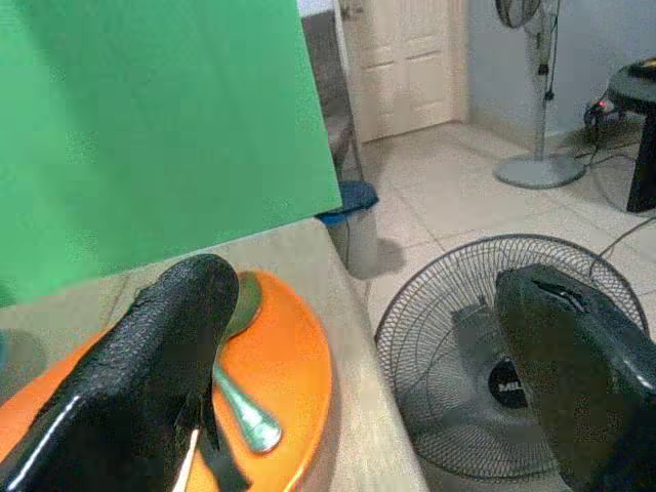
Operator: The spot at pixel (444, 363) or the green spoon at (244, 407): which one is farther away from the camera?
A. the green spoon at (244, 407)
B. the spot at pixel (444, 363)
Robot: B
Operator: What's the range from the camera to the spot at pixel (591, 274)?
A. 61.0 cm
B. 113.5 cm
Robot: A
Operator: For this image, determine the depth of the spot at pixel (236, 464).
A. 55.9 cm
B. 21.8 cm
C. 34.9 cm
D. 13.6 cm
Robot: B
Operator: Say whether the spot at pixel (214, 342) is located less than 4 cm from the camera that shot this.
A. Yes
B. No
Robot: B
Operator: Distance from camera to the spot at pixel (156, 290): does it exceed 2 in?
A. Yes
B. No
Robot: A
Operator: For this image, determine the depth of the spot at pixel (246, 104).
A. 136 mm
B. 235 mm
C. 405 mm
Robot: C
